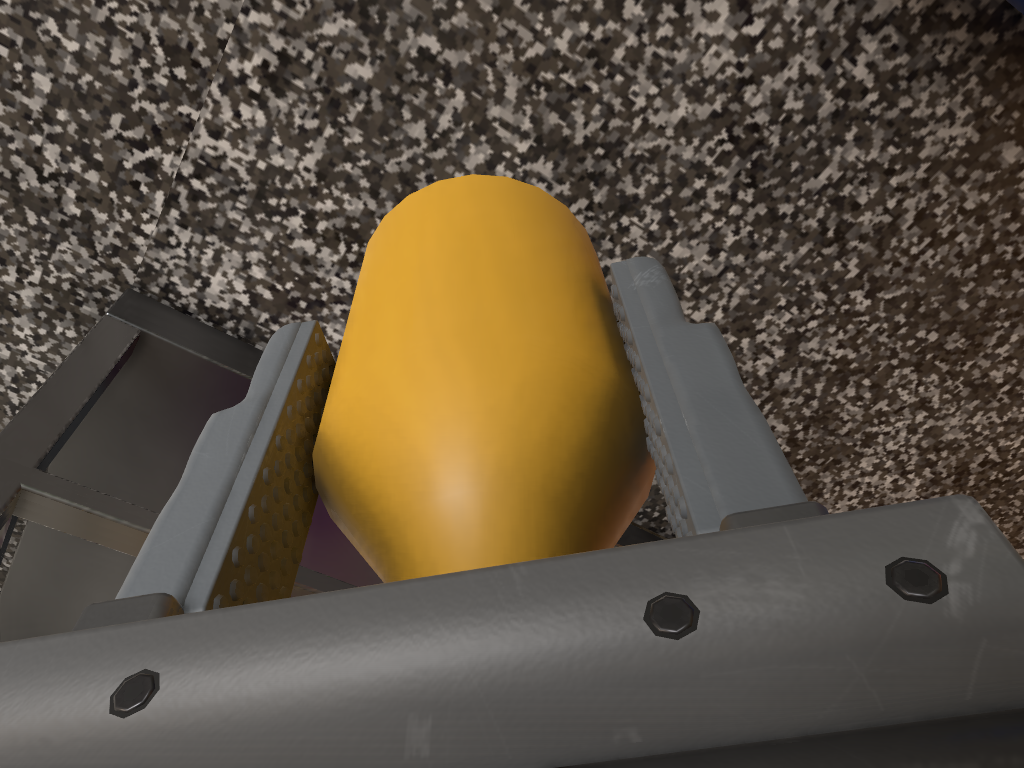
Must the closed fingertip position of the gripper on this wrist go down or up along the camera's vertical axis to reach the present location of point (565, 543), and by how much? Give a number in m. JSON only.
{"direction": "down", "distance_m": 0.036}

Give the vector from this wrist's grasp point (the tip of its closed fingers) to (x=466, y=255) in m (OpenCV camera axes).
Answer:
(0.000, -0.013, -0.019)

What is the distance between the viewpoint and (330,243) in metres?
0.387

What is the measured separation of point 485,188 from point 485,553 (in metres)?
0.094

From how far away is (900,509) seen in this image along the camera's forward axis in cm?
6.6

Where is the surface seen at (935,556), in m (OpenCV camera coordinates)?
(0.037, 0.015, 0.061)

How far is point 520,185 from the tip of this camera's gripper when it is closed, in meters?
0.040

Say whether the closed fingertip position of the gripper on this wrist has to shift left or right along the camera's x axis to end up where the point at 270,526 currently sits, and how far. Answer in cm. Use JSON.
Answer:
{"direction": "left", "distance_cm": 3.0}

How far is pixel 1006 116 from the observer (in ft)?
1.175

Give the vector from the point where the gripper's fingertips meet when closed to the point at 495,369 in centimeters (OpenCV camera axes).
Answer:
(0.6, 1.0, -4.3)

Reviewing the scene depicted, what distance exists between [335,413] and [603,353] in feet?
0.154

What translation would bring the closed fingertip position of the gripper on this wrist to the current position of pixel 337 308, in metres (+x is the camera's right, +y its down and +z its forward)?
(-0.093, -0.032, 0.257)

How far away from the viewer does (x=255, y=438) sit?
11.9cm

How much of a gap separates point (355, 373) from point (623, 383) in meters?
0.045

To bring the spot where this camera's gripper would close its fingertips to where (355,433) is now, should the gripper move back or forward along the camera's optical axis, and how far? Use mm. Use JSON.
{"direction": "back", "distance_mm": 39}

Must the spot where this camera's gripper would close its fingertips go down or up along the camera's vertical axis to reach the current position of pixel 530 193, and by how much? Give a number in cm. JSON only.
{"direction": "up", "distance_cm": 3.3}

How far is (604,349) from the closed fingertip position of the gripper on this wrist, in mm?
40

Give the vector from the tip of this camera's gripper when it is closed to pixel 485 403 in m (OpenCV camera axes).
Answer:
(0.005, 0.015, -0.045)

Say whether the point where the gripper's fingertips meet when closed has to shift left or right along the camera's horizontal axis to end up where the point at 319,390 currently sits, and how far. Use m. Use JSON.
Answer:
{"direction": "left", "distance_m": 0.031}

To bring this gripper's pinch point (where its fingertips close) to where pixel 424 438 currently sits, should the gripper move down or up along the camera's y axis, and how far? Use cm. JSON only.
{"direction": "down", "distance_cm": 2.0}
